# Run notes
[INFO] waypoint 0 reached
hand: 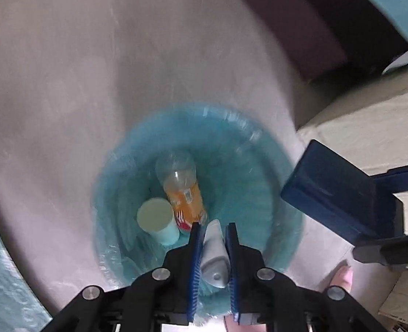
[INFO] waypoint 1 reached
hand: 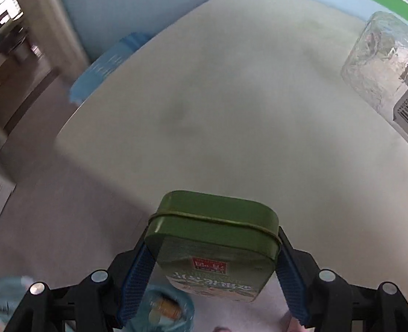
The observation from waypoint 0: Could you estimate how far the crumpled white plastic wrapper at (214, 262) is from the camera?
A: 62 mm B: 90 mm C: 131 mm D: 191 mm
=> B
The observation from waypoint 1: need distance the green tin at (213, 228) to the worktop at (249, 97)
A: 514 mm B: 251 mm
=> B
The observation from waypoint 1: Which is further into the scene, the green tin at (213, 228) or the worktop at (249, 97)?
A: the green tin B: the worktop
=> B
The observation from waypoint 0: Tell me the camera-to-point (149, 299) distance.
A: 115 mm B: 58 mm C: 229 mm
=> B
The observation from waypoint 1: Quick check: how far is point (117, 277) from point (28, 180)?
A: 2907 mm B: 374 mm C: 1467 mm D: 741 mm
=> C
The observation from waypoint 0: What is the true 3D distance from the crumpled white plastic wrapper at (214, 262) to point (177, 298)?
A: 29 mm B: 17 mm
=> A
